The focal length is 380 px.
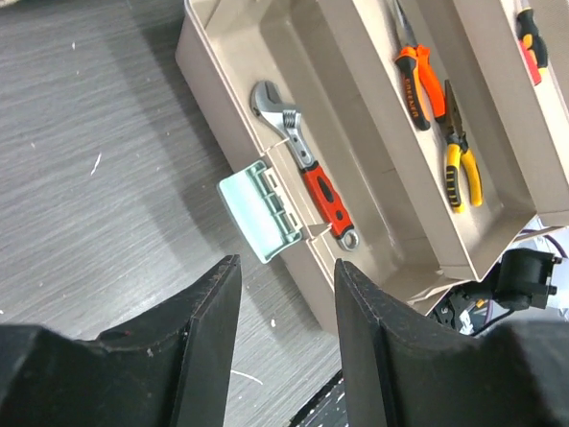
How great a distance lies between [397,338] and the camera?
70mm

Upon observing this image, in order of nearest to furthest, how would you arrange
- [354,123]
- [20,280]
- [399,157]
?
[20,280]
[399,157]
[354,123]

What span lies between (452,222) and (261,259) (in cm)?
21.1

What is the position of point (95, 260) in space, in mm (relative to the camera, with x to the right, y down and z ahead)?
(-188, 47, 376)

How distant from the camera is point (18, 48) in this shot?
1.196ft

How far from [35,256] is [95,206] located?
69 millimetres

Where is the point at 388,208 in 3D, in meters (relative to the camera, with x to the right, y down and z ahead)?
(0.154, -0.007, 0.556)

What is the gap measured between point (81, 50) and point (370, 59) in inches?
11.72

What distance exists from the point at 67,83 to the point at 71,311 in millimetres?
226

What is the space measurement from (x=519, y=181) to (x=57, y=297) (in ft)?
1.765

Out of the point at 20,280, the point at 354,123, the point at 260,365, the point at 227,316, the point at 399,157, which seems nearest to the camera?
the point at 227,316

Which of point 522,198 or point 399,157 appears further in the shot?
point 522,198

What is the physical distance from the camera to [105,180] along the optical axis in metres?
0.389

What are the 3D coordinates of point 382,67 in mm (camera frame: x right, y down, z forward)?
(98, -146, 377)

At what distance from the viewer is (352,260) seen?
532 mm

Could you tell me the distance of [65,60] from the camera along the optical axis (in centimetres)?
38.3

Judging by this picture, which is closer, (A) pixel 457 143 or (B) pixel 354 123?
(A) pixel 457 143

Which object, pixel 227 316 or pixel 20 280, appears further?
pixel 20 280

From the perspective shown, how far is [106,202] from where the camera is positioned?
1.272 feet

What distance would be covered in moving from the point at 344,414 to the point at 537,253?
364 mm

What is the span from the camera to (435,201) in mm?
408

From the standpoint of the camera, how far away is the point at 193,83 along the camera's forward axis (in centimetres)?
41.8

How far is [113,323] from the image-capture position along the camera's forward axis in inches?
14.86
